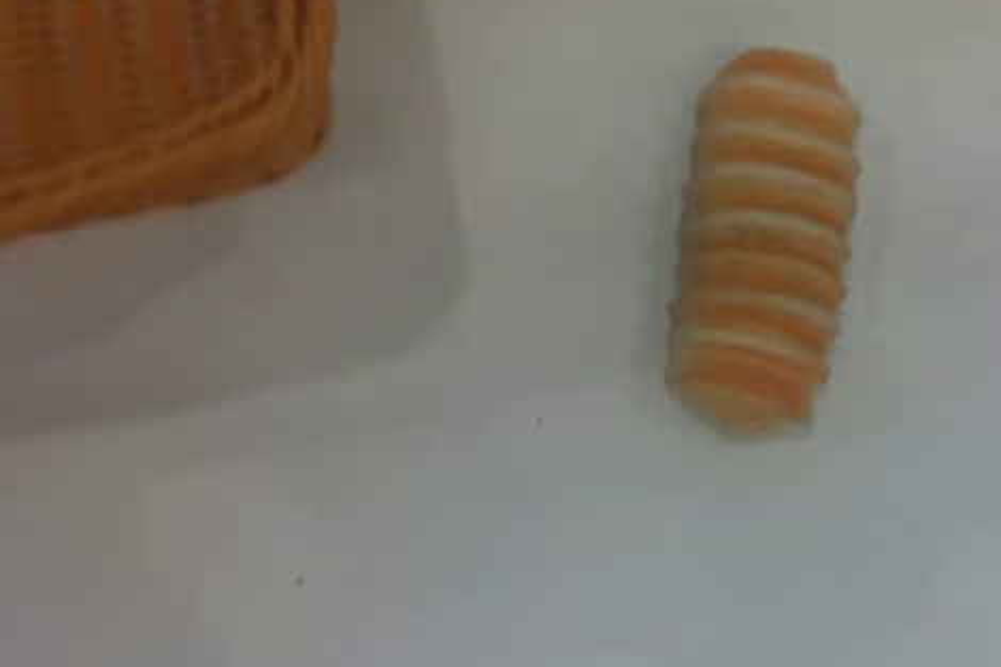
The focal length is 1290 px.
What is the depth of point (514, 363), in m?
0.487
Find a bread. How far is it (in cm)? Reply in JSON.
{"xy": [774, 175], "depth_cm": 46.2}
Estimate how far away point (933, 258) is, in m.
0.500
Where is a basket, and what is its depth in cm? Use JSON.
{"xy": [167, 79], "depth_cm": 47.5}
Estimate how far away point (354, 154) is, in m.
0.506
